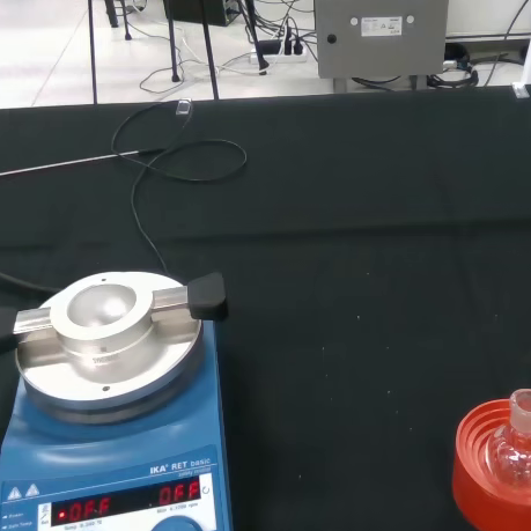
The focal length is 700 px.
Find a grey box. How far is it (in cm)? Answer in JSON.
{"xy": [382, 28], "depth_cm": 232.3}
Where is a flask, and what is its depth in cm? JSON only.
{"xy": [522, 450], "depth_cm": 50.9}
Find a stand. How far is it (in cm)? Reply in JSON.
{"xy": [500, 513], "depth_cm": 49.8}
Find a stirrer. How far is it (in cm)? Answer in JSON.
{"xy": [109, 445], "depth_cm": 51.3}
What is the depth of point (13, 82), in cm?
284.7
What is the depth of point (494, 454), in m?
0.52
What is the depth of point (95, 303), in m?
0.55
